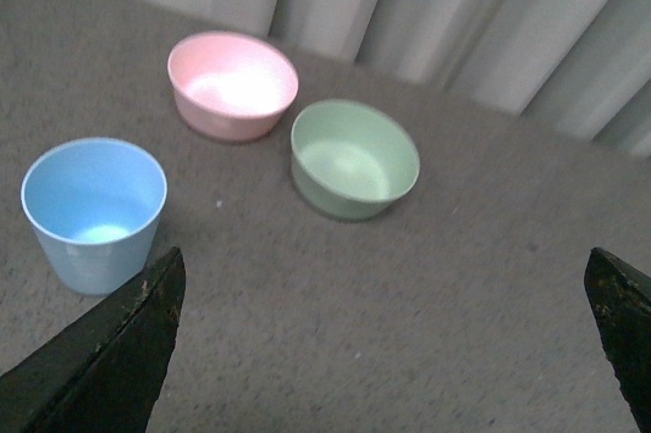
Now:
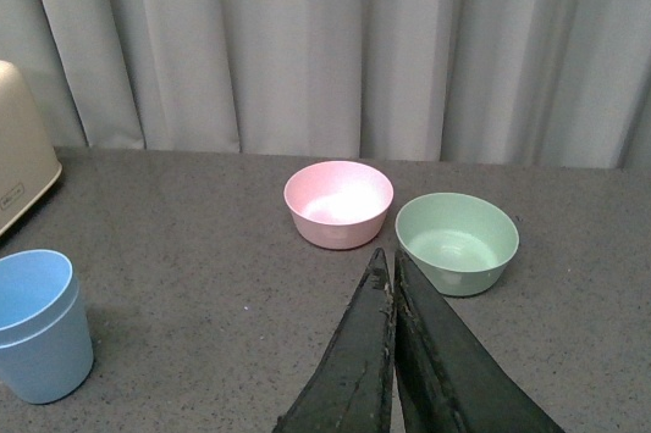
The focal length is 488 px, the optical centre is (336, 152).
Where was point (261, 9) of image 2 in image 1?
out of view
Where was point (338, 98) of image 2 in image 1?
out of view
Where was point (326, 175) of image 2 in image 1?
[224, 50]
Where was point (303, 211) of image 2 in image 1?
[187, 87]
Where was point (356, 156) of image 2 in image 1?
[264, 33]
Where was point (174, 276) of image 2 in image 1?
[4, 132]
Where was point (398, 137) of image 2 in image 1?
[316, 25]
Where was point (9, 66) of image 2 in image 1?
out of view
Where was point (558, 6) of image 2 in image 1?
out of view
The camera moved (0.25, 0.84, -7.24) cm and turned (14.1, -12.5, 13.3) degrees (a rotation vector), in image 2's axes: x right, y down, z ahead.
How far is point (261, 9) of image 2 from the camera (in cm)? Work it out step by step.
Same point in image 1: out of view, so can't triangulate
Estimated depth ≈ 59.4 cm
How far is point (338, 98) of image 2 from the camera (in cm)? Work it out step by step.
Same point in image 1: out of view, so can't triangulate
Estimated depth ≈ 63.7 cm
